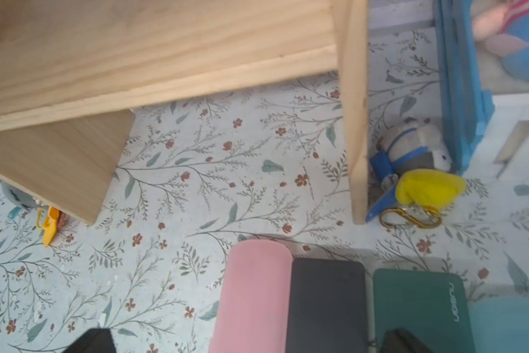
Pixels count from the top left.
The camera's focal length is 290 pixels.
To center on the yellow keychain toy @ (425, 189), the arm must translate right.
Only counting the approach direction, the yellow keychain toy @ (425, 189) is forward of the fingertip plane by 0.173 m.
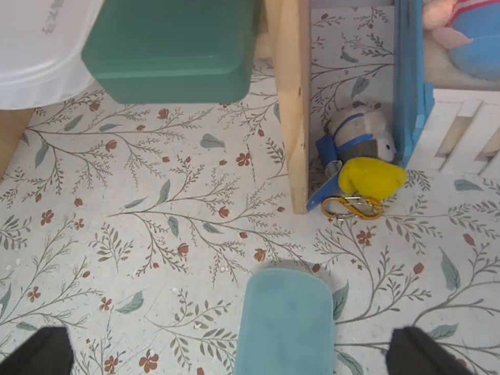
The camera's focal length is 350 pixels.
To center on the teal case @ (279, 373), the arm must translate right.
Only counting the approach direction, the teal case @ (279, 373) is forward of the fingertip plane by 0.107 m.
